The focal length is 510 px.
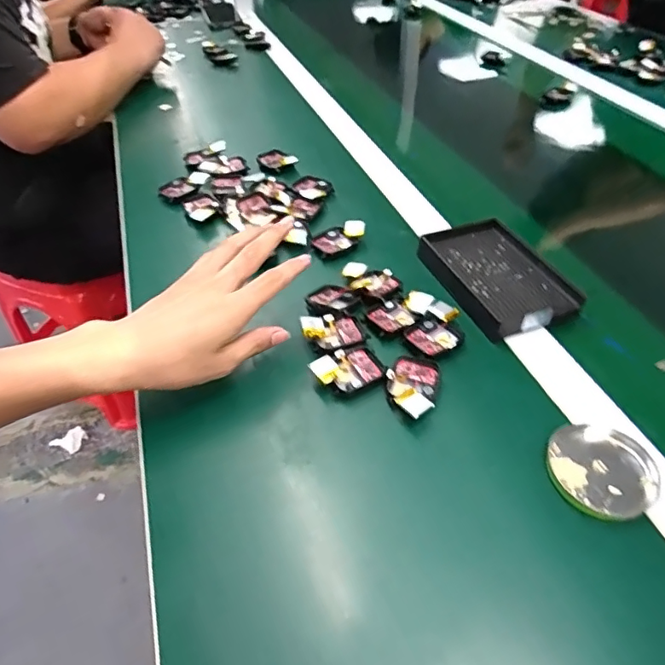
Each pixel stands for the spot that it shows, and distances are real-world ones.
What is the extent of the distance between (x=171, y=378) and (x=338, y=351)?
13.1 cm

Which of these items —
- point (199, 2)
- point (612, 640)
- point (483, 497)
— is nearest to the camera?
point (612, 640)

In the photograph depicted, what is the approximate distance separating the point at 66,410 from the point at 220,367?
43.04 inches

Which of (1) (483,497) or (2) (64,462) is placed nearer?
(1) (483,497)

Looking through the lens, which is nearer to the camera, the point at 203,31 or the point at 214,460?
the point at 214,460

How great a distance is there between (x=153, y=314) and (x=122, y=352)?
0.04 m

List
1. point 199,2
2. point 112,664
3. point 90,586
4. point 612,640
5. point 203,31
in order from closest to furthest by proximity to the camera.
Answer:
point 612,640, point 112,664, point 90,586, point 203,31, point 199,2

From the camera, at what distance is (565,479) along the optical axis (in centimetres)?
33.5

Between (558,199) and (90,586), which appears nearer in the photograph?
(90,586)

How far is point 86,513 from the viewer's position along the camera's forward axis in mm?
1100

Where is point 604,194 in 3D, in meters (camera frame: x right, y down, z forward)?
(0.608, -0.308, 1.148)

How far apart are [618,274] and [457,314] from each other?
2.766 feet

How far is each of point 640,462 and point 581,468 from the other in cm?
3.9

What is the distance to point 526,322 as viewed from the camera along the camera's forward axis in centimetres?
42.9

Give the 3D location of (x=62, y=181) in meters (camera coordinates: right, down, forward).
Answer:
(-0.433, -0.243, 0.822)

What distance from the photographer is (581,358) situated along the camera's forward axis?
45.4cm

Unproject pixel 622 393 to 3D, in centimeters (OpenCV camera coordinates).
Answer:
(24.3, 5.1, 42.9)

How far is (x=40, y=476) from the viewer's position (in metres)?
1.16

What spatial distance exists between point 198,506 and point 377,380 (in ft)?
0.51

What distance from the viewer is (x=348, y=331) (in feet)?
1.42

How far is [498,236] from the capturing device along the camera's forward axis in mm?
513

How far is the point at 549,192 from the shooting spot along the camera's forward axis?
4.214 feet

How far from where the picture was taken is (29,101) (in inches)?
26.10
